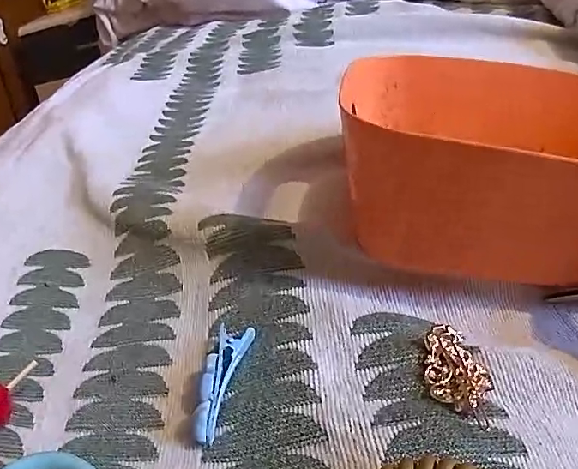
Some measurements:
Operator: closest to cam between pixel [486, 237] and pixel [188, 327]?
Robot: pixel [486, 237]
Operator: Quick one: depth of pixel [424, 91] (centimetres)?
Robot: 30.2 cm
Operator: How far back from the lens is pixel [119, 399] (centimetres)?
Robot: 20.5 cm
Operator: What distance is pixel [540, 188] from the camera at (centimetres)?
Robot: 17.5 cm
Operator: Where along the depth axis is pixel [26, 57], counting from the camera (centimetres)?
Robot: 141.3 cm
Operator: How far away from the viewer does pixel [143, 190] sit (centimetres)?
Robot: 32.3 cm
